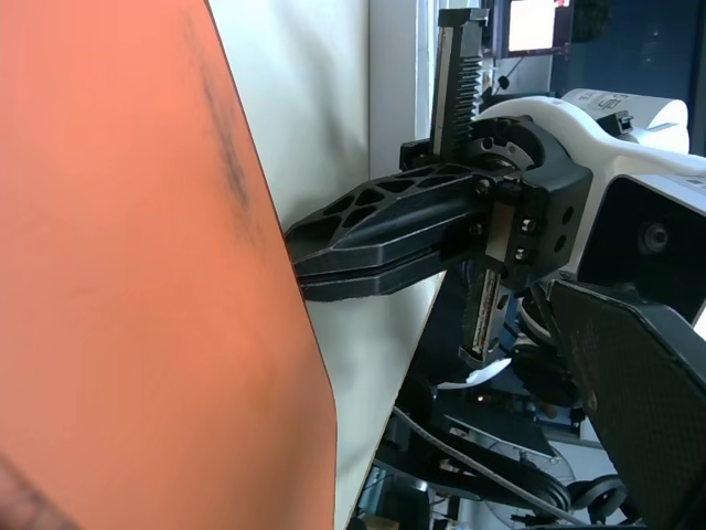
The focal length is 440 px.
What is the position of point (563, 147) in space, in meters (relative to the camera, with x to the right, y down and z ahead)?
(0.069, -0.039, 0.140)

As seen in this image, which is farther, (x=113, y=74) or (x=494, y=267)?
(x=494, y=267)

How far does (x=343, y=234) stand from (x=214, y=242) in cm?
3.6

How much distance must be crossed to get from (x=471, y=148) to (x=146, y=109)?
112 mm

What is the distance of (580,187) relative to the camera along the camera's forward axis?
0.128 meters

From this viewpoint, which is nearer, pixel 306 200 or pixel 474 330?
pixel 306 200

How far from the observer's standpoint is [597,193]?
130 millimetres

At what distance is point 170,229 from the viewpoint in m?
0.068

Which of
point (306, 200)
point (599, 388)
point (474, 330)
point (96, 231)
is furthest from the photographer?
point (474, 330)

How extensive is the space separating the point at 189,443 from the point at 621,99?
0.606 feet

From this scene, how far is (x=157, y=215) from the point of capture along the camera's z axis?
0.214ft

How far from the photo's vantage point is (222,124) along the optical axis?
0.256ft

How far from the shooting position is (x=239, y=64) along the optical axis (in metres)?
0.089

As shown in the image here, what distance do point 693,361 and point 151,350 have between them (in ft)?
0.262

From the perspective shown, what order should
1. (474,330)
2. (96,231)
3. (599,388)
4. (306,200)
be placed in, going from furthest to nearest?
1. (474,330)
2. (306,200)
3. (599,388)
4. (96,231)

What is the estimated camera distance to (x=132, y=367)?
0.204 ft

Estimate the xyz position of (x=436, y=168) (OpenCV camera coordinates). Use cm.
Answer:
(2.6, -3.1, 13.5)

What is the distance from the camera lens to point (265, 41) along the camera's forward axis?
0.098 meters

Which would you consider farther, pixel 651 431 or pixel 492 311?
pixel 492 311

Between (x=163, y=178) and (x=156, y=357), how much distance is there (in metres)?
0.027

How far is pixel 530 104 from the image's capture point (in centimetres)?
15.0

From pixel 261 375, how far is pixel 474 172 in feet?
0.285

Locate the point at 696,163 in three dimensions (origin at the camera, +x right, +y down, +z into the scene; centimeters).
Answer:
(9.5, -2.8, 11.7)
